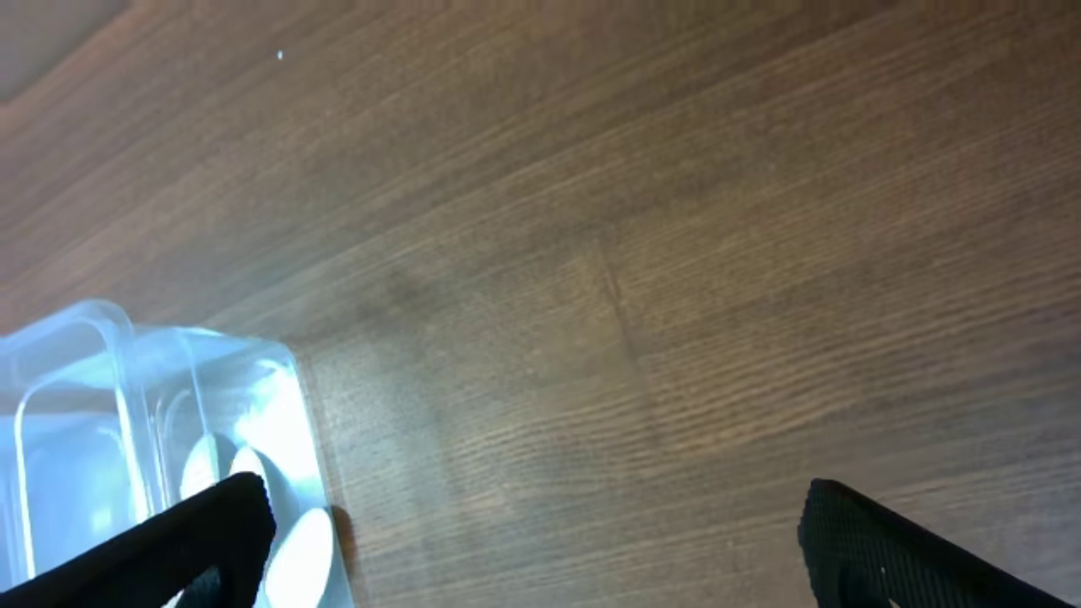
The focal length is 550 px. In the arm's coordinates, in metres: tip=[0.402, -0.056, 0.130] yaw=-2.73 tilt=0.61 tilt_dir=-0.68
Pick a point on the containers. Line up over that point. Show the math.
Containers: pixel (254, 431)
Spot straight below the gripper: (641, 421)
Offset right in the picture ≈ -0.206 m
Offset up in the picture ≈ -0.014 m
Picture right, in the arm's axes = (cos(yaw), sin(yaw)) = (cos(-2.73), sin(-2.73)) = (-0.916, -0.400)
Picture up, in the arm's axes = (-sin(yaw), cos(yaw)) = (0.400, -0.916)
Move = offset right * picture right + offset up * picture up = -0.206 * (-0.916, -0.400) + (-0.014) * (0.400, -0.916) = (0.183, 0.095) m
New position = tip + move = (0.402, -0.056) + (0.183, 0.095) = (0.585, 0.039) m
Distance to move = sqrt(0.183^2 + 0.095^2) = 0.206 m
Lined up before the move (within 0.02 m)? 0.206 >= 0.02, so no
